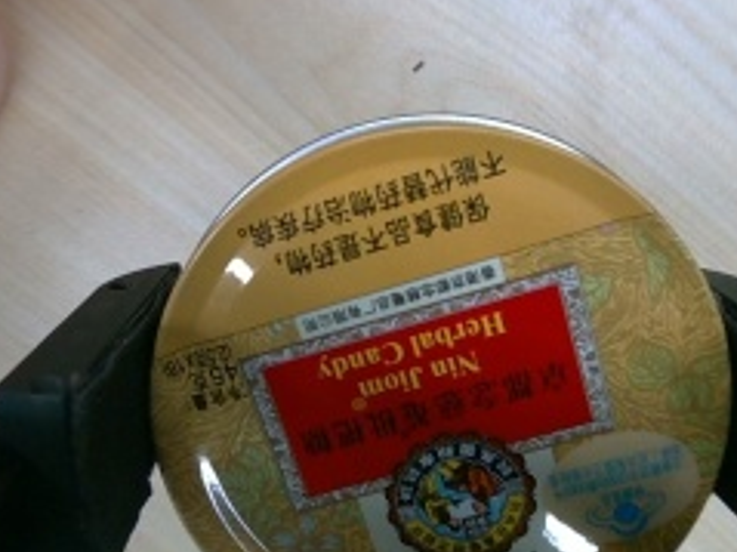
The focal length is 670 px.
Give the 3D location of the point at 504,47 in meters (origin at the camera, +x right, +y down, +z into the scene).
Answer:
(0.034, -0.057, 0.167)

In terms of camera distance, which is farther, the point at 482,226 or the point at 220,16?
the point at 220,16

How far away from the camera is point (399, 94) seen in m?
0.169

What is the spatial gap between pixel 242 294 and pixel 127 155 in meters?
0.118

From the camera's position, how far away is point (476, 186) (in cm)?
6.4

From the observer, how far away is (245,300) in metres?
0.067

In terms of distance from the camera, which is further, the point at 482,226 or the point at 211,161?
the point at 211,161

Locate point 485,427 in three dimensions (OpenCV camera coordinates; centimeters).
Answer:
(1.2, 1.6, 7.0)

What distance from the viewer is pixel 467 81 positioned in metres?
0.169

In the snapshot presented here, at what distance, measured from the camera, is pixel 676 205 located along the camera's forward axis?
0.581 ft

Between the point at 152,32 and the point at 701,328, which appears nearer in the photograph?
the point at 701,328

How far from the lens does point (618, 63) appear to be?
0.555 ft

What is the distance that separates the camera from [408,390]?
6.9cm

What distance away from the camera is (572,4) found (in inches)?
6.53

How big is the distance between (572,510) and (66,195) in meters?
0.148

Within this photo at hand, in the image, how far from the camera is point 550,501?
0.234 ft

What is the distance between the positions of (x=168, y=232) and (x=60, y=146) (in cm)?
3.4

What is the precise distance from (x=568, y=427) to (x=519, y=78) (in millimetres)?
121

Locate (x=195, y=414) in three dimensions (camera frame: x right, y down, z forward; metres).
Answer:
(-0.018, 0.014, 0.070)

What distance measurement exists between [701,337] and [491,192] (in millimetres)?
27
